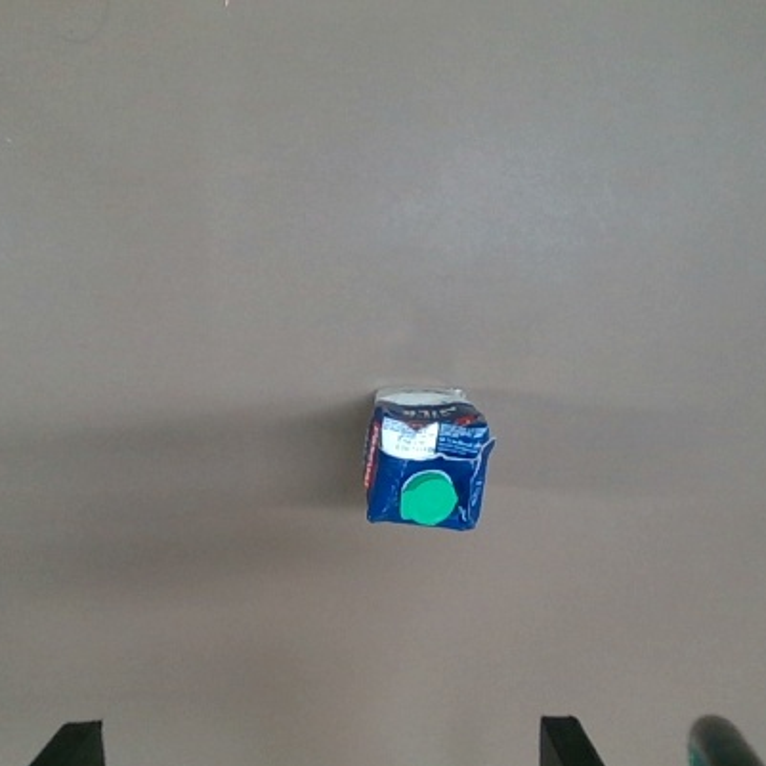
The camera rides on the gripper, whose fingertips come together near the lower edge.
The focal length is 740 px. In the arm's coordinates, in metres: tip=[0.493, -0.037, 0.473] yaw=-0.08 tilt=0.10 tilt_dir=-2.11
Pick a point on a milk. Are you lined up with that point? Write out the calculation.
Milk: at (425, 463)
Where the gripper would land: (370, 461)
Gap right in the image ≈ 0.032 m
Gap up in the image ≈ 0.002 m
Image right, in the arm's axes = (cos(yaw), sin(yaw)) = (cos(-0.08), sin(-0.08)) = (0.997, -0.080)
Image up, in the arm's axes = (-sin(yaw), cos(yaw)) = (0.080, 0.997)
Move = gap right × image right + gap up × image up = 0.032 × (0.997, -0.080) + 0.002 × (0.080, 0.997) = (0.032, -0.001) m
Target = tip + move = (0.493, -0.037) + (0.032, -0.001) = (0.525, -0.038) m
Distance to move = √(0.032² + (-0.001)²) = 0.032 m
Lined up (within 0.02 m)? 0.032 ≥ 0.02, so no
